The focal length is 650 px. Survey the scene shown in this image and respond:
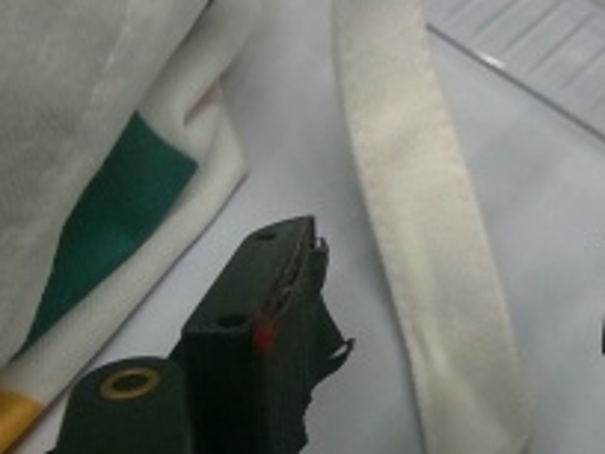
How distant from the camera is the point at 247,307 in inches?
3.08

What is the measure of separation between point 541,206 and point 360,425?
7.0 cm

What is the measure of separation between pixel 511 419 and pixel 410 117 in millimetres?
66

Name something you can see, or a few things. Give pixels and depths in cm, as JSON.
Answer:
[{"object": "white bag strap", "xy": [431, 265], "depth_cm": 13.4}]

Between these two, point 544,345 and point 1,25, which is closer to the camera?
point 1,25

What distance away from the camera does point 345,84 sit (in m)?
0.132

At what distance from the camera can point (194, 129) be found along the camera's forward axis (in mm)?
142

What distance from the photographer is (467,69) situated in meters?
0.179

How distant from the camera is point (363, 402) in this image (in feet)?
0.434

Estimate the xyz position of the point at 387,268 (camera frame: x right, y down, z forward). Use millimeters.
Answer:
(19, 9, 138)

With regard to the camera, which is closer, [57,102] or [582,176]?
[57,102]

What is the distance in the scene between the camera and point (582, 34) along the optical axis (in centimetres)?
18.4

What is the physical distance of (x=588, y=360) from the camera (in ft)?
0.428

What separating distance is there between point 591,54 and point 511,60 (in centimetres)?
2.4

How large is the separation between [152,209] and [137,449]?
0.084m

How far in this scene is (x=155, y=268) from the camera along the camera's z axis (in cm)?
15.0

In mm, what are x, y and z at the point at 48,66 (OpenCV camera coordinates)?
(-29, -19, 83)

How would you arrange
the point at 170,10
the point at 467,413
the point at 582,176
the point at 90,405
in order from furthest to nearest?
the point at 582,176 → the point at 467,413 → the point at 170,10 → the point at 90,405
